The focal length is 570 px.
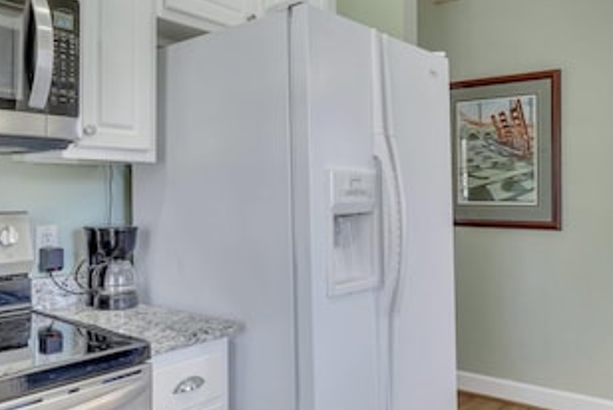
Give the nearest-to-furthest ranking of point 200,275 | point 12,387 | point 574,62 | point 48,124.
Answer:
point 12,387
point 48,124
point 200,275
point 574,62

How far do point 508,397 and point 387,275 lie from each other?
2.15 m

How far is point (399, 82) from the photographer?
1.86m

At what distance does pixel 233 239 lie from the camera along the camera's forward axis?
1683 millimetres

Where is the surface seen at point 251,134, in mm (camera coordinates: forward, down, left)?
(1633, -204, 158)

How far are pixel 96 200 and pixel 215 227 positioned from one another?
557 mm

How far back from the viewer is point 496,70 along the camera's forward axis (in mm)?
3435

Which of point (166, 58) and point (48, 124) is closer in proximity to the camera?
point (48, 124)

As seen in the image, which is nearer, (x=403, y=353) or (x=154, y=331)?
(x=154, y=331)

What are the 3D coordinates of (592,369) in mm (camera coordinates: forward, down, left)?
(3162, 904, -1576)

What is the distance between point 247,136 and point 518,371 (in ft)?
8.48

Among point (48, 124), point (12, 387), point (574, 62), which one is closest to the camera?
point (12, 387)

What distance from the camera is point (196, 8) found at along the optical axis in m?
1.93

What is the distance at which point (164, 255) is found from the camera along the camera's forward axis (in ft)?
6.23

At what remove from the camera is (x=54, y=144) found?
1.55 m

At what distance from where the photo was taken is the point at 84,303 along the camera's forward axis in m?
1.88

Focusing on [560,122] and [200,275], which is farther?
[560,122]

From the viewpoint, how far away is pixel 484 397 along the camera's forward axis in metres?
3.53

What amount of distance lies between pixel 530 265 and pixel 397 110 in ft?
6.39

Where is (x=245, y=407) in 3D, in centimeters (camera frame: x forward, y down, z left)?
(168, 59, 18)

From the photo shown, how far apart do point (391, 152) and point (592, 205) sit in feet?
6.21

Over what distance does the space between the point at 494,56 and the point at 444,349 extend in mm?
2044

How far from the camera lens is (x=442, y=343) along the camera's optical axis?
2.11 metres
